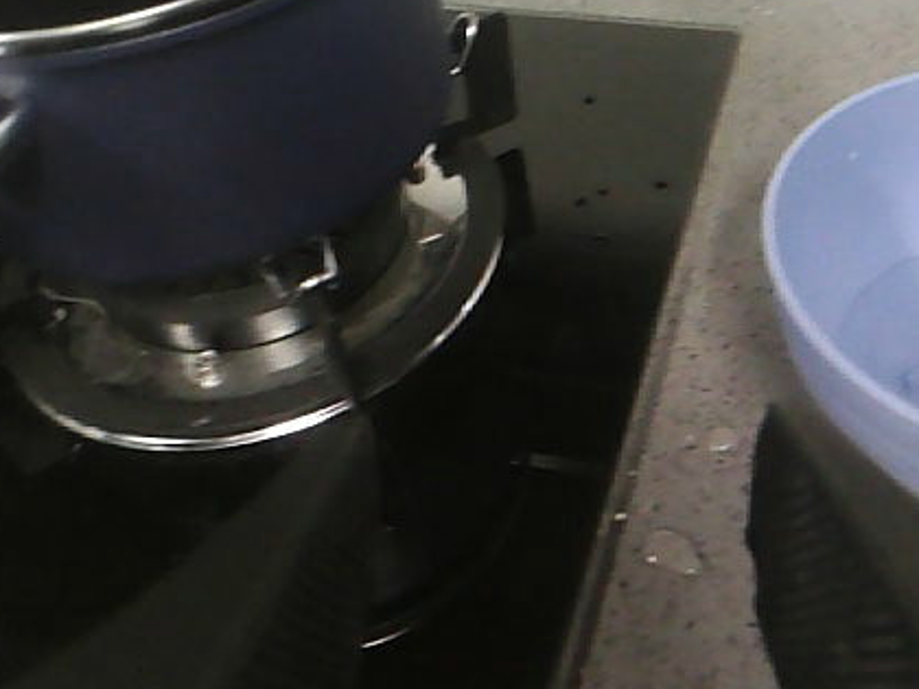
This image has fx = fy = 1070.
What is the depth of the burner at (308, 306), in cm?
34.4
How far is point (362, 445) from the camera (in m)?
0.103
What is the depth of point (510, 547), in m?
0.297
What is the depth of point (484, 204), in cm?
39.3
